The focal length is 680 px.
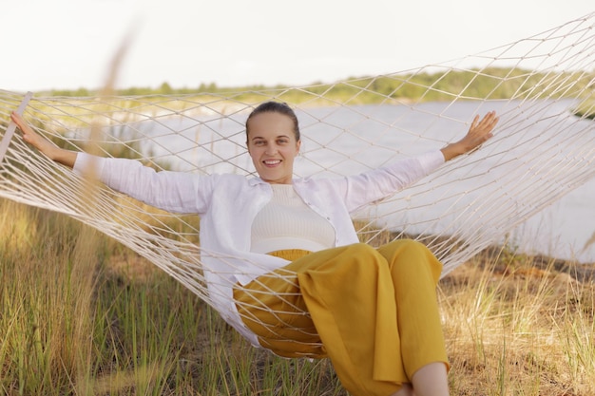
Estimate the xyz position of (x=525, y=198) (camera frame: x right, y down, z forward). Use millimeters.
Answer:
(769, 0, 2283)

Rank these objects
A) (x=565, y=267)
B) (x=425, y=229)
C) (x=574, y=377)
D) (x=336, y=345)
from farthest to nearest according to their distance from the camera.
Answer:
(x=565, y=267) → (x=425, y=229) → (x=574, y=377) → (x=336, y=345)

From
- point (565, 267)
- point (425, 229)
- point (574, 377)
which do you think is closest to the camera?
point (574, 377)

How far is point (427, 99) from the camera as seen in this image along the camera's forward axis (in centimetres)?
2034

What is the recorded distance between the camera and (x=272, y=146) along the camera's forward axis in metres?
2.06

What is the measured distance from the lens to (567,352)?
6.80 ft

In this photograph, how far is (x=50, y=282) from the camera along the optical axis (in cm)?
196

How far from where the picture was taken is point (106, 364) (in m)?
2.14

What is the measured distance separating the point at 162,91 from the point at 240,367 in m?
6.05

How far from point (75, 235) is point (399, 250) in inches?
77.4

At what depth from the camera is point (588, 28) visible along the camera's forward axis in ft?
7.75

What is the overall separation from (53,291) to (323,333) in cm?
87

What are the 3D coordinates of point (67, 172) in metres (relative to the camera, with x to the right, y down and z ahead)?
(-0.67, -0.07, 1.97)

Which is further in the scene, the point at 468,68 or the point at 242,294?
the point at 468,68

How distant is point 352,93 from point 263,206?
53.2 ft

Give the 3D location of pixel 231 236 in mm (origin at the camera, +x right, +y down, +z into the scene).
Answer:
(-198, 117, 2023)

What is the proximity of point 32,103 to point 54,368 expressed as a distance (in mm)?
802

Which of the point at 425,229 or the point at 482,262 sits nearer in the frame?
the point at 425,229

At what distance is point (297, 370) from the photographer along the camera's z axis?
1968 millimetres

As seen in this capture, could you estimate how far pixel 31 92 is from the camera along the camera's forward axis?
2.02 m

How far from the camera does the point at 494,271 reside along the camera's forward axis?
11.7 ft

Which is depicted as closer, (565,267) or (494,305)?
(494,305)

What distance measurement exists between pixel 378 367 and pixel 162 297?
1.30 metres
